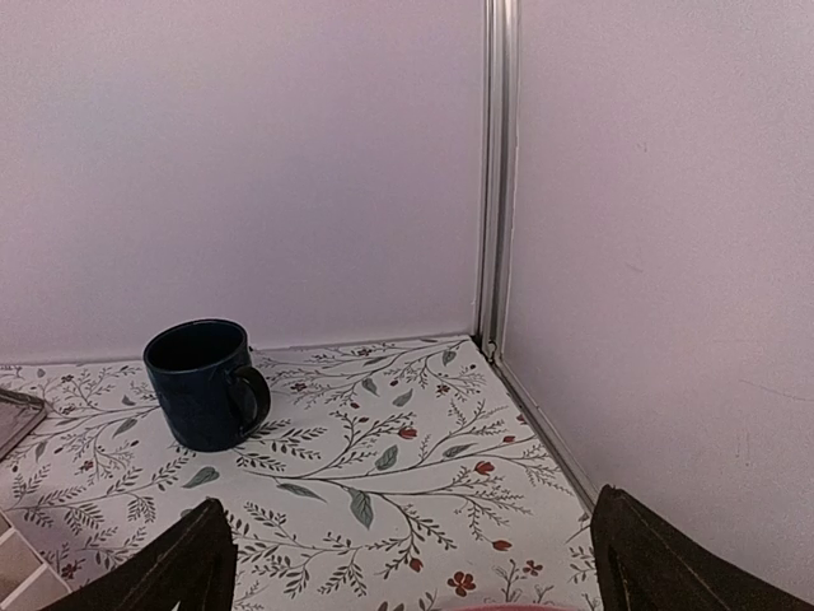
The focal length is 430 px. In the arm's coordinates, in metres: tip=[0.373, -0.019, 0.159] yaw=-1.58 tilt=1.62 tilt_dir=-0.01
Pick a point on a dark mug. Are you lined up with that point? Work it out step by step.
Dark mug: at (213, 395)
Going straight down, the gripper lands: below the image
Gap right in the image: about -0.150 m
Gap up in the image: about 0.185 m
Image right, in the arm's axes = (cos(yaw), sin(yaw)) = (cos(-1.58), sin(-1.58)) = (-0.009, -1.000)
Image up, in the arm's axes = (-sin(yaw), cos(yaw)) = (1.000, -0.009)
Move = gap right * image right + gap up * image up = -0.150 * (-0.009, -1.000) + 0.185 * (1.000, -0.009) = (0.186, 0.148) m
Target = tip + move = (0.373, -0.019) + (0.186, 0.148) = (0.559, 0.129) m
Length of the move = sqrt(0.186^2 + 0.148^2) = 0.238 m
Lined up (within 0.02 m)? 0.238 >= 0.02, so no
